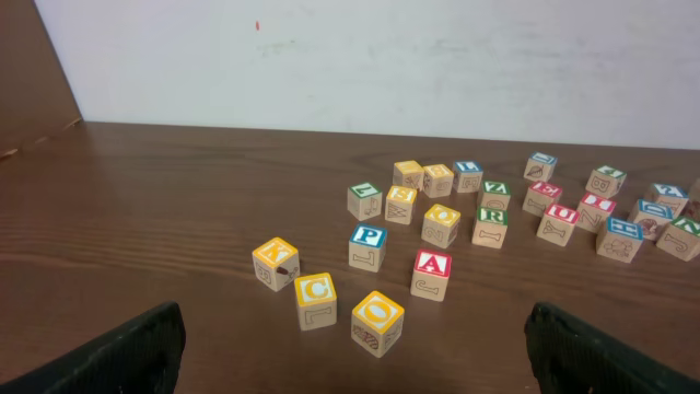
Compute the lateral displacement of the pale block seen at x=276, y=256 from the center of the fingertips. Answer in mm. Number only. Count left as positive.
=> +66
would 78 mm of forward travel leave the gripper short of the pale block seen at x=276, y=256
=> Yes
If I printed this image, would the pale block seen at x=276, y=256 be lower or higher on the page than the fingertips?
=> Higher
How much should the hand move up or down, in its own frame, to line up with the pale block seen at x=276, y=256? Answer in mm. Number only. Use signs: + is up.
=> -111
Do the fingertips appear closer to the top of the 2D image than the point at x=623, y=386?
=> Yes
